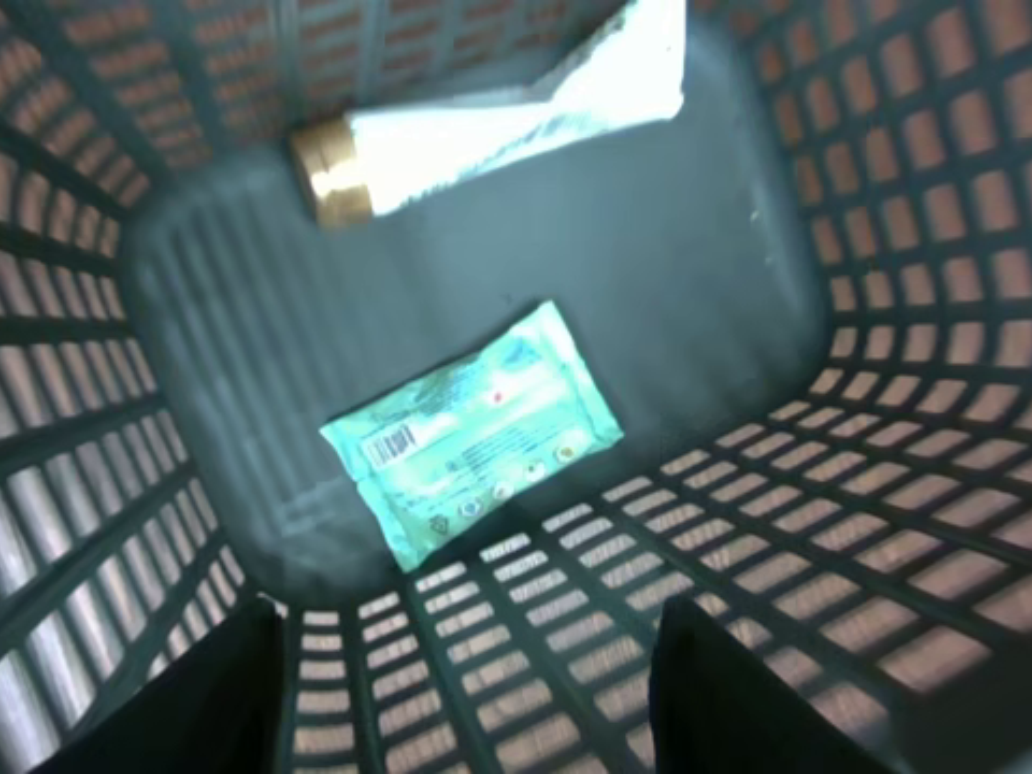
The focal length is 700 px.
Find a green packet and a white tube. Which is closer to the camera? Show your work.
Green packet: pixel (469, 433), depth ~ 36.3 cm
White tube: pixel (390, 153), depth ~ 31.4 cm
Depths: 31.4 < 36.3
Answer: white tube
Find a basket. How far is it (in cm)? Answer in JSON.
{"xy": [78, 325], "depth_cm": 26.3}
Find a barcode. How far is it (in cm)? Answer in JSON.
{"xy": [394, 443], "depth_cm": 36.0}
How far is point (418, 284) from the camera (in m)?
0.369
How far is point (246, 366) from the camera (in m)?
0.352
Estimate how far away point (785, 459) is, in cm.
34.3
